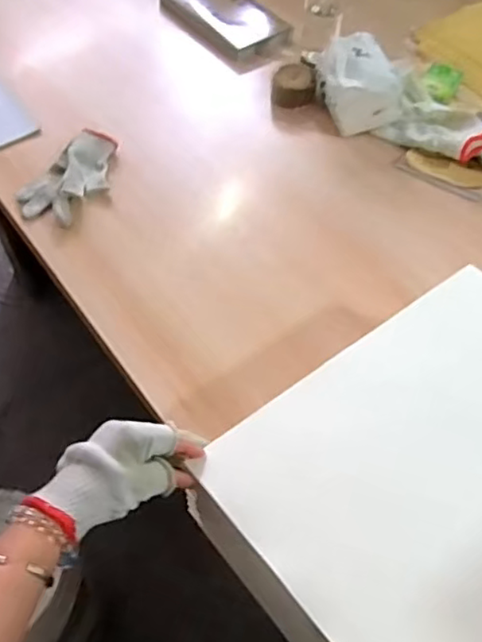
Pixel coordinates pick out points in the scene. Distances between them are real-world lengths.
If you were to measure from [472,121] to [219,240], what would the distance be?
0.409 meters

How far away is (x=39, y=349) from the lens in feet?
5.245

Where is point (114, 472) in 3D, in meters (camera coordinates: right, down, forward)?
(-0.097, 0.116, 0.465)

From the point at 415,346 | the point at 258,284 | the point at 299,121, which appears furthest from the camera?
the point at 299,121

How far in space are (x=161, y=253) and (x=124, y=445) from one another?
16.46 inches

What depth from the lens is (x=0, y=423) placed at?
1531 mm

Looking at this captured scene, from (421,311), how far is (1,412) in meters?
1.237

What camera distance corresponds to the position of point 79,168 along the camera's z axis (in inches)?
35.56

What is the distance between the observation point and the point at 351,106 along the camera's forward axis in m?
0.933

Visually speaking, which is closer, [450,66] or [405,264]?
[405,264]

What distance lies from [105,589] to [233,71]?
3.259 feet

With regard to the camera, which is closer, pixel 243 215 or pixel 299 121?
pixel 243 215

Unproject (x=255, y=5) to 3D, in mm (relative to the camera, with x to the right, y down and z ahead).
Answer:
(26, -582, 1204)

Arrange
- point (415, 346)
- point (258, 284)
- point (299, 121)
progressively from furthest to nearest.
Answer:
point (299, 121) → point (258, 284) → point (415, 346)

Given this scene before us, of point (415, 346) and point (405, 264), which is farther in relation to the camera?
point (405, 264)

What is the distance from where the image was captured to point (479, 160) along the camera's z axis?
0.914 meters

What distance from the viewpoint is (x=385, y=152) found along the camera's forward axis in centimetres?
94.3

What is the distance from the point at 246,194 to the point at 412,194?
235 mm

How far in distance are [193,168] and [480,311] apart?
0.500 m

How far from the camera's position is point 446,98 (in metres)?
0.991

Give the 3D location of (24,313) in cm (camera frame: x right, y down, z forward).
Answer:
(-59.7, -1.7, 170.4)

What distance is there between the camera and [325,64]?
97.9cm

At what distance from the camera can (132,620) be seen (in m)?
1.178
